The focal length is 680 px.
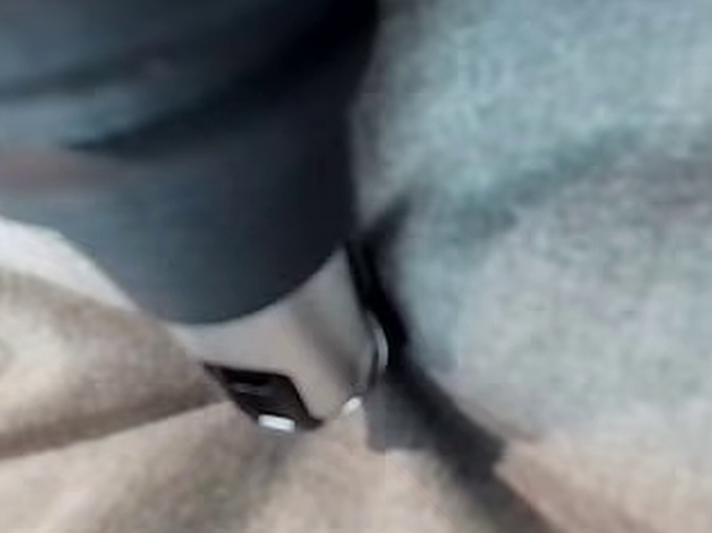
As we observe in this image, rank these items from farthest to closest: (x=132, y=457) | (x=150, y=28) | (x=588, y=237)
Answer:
1. (x=132, y=457)
2. (x=588, y=237)
3. (x=150, y=28)

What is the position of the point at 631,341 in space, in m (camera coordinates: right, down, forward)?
(0.030, 0.008, 0.074)

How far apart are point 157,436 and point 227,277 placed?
3.8cm

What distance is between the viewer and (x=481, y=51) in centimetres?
7.0

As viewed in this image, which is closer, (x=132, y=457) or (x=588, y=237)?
(x=588, y=237)

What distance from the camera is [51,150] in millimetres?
62

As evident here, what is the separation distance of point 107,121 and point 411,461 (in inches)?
2.28

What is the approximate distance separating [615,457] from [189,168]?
0.187ft

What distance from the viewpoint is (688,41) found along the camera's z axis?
64mm

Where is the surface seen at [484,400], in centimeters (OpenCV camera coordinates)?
(1.6, 1.7, 8.6)

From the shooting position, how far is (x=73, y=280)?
101 millimetres

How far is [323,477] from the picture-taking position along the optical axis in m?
0.095

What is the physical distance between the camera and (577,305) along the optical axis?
0.248 feet

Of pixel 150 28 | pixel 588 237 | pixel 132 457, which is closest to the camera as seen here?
pixel 150 28

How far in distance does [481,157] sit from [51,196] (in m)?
0.044

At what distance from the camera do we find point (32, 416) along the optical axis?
0.349ft

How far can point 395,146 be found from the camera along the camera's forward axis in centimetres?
7.7

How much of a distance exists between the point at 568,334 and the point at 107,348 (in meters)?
0.067

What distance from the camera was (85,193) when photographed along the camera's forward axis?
63 mm

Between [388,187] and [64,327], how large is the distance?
0.187 feet

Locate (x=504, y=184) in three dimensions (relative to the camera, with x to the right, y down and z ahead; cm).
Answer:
(1.6, -0.9, 7.5)

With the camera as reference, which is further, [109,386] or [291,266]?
[109,386]
